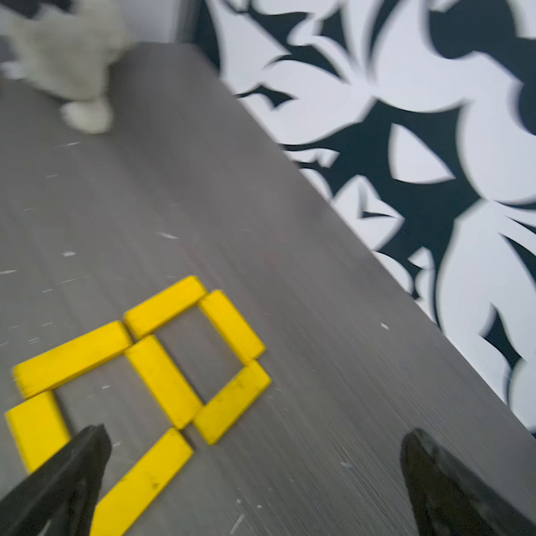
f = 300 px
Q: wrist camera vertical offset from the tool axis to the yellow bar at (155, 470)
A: down 17.1 cm
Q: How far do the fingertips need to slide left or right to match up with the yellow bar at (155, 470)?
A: left 9.8 cm
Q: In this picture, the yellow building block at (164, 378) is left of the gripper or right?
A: left
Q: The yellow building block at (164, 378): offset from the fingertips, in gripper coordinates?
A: left 10.4 cm / down 13.3 cm / forward 15.6 cm
